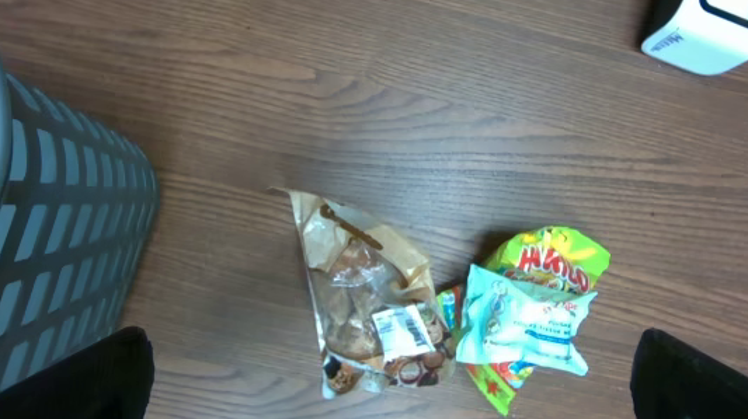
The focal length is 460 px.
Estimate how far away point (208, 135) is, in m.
0.416
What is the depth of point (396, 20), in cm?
43.4
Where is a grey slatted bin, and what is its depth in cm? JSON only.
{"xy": [45, 182], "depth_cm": 21.0}
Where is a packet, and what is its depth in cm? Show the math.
Location: (382, 331)
Endpoints: (360, 210), (391, 384)
Size in pixels = √((391 - 360)² + (384 - 210)²) = 177 px
Actual size ≈ 16.0 cm
Distance from the camera = focal length · actual size / size in pixels = 460 · 16.0 / 177 = 41.6 cm
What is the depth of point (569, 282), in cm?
39.7
